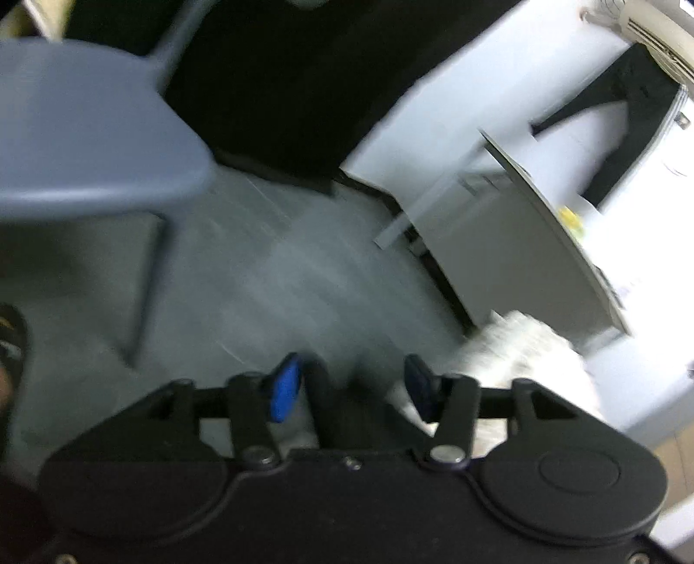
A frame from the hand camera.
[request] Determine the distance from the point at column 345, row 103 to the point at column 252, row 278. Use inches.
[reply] ~29.5 in
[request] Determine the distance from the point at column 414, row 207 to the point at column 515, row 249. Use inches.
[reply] ~21.4 in
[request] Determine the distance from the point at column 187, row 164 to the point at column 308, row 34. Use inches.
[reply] ~34.8 in
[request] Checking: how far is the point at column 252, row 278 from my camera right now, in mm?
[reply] ~845 mm
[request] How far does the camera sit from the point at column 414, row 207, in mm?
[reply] ~1358 mm
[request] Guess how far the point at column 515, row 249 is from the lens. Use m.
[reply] ~1.417 m
